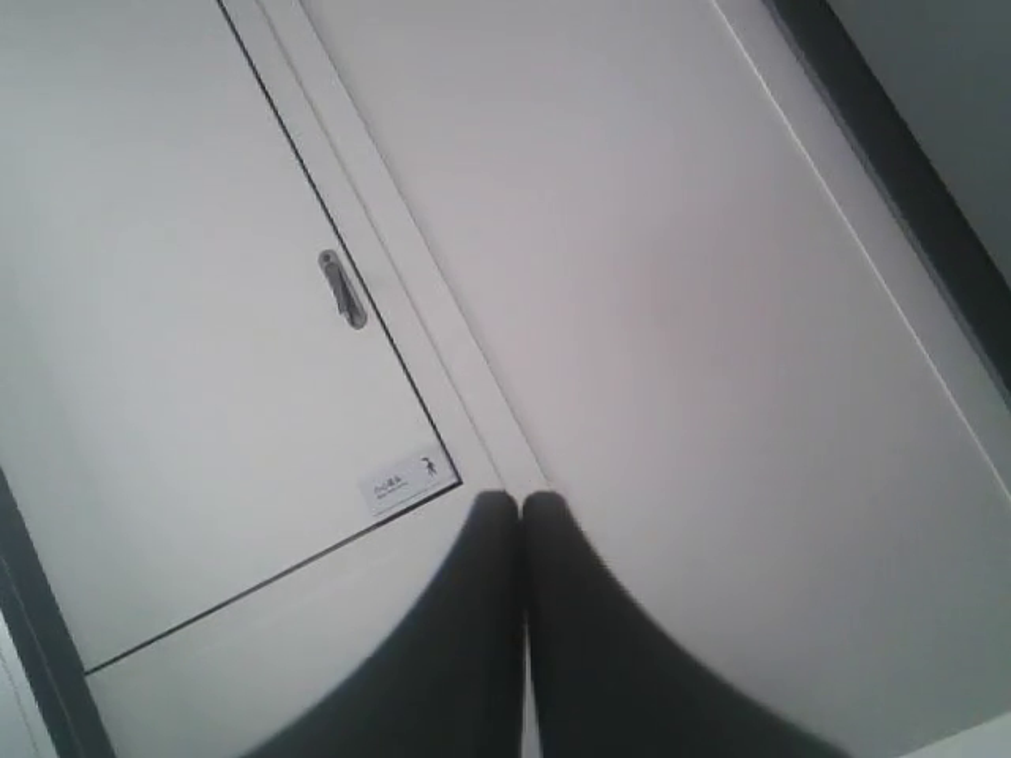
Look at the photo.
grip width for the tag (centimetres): 4.7
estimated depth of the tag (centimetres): 87.1
